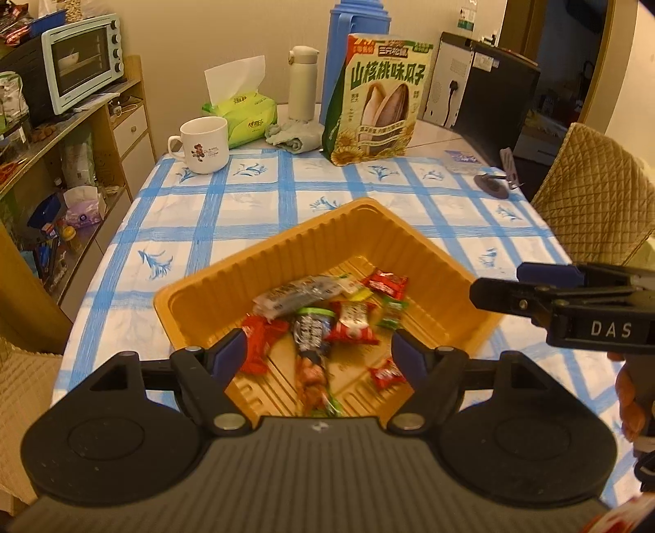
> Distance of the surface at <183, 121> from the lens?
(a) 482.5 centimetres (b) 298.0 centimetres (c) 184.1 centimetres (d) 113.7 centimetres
d
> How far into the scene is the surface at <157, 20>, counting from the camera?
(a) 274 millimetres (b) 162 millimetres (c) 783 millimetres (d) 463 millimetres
c
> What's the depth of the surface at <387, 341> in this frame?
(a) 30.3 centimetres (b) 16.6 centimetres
a
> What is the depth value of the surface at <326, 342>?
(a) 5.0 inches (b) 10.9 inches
b
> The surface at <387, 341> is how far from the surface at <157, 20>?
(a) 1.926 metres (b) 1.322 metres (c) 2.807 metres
b
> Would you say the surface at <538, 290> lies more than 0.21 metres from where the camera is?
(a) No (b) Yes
a
